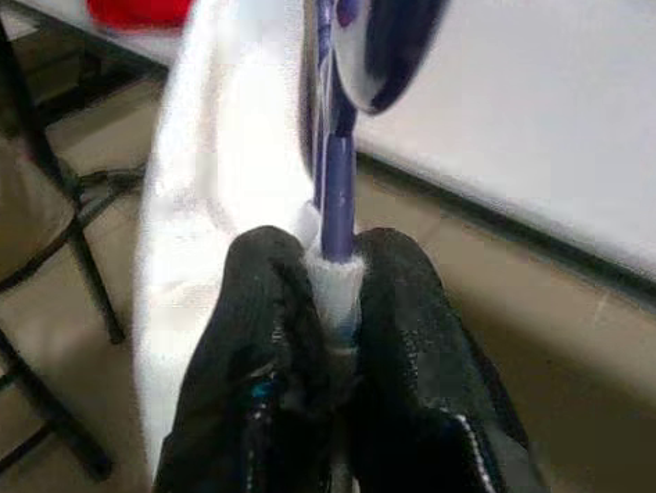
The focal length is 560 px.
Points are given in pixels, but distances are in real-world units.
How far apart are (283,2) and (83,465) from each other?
0.90 meters

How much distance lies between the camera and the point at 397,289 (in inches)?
2.82

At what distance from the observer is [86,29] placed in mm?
341

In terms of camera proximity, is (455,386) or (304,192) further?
(304,192)

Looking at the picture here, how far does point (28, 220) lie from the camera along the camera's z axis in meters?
0.64

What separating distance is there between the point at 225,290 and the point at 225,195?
5.4 cm

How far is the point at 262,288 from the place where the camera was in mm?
69

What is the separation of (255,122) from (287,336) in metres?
0.08

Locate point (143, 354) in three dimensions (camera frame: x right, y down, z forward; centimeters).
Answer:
(-3.4, 2.0, 9.8)

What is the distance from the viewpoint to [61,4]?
1.189 ft

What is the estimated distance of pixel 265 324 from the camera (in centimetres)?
6.4

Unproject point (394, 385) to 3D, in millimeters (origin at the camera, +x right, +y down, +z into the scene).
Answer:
(7, 15, 63)

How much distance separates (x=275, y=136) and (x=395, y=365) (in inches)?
3.02

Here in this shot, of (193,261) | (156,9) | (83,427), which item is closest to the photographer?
(193,261)

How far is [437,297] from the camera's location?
7.2 centimetres

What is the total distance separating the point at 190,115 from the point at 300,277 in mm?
71

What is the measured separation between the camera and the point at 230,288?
2.81 inches

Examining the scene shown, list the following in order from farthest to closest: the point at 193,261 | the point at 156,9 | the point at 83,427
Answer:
the point at 83,427
the point at 156,9
the point at 193,261

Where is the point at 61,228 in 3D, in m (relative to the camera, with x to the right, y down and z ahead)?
(-0.359, -0.024, 0.708)

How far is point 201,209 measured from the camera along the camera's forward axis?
0.12 meters

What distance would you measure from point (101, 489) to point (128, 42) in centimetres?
74.2

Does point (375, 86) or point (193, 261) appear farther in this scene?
point (193, 261)

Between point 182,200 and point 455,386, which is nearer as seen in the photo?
point 455,386
